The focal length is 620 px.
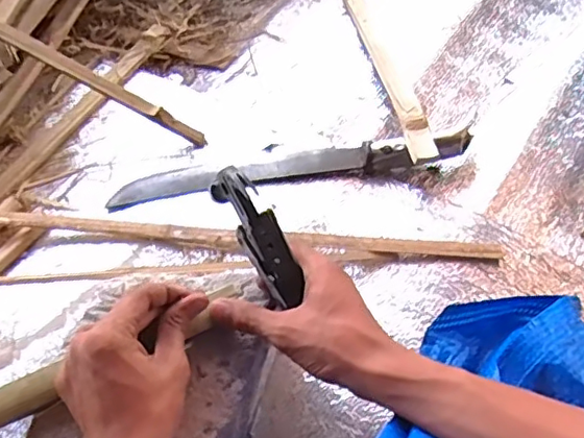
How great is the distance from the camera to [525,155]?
648mm

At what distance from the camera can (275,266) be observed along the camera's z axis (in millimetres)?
449

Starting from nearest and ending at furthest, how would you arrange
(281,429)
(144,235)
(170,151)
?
(281,429), (144,235), (170,151)

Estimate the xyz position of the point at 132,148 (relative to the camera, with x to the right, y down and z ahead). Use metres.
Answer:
(-0.181, -0.080, 0.701)

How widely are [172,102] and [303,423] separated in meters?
0.412

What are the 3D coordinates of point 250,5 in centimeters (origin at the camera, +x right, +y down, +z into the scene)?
(-5.7, -29.5, 85.5)

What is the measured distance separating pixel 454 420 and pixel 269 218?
188 mm

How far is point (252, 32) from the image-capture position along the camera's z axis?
0.811 meters

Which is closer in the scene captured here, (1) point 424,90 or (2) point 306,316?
(2) point 306,316

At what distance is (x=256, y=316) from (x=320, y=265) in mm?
59

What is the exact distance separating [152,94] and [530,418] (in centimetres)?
56.8

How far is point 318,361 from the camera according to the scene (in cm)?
40.9

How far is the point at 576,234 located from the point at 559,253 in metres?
0.035

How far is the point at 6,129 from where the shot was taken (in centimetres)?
72.7

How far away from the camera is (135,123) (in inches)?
28.55

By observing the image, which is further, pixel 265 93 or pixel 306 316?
pixel 265 93

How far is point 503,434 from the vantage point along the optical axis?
0.345 meters

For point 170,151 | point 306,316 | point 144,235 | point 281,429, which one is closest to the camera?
point 306,316

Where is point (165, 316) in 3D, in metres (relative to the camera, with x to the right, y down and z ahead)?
(-0.089, 0.069, 0.433)

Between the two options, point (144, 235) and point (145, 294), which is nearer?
point (145, 294)

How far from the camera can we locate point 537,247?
0.593m

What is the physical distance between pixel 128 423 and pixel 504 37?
64.2 centimetres

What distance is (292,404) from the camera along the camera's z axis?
0.528 m
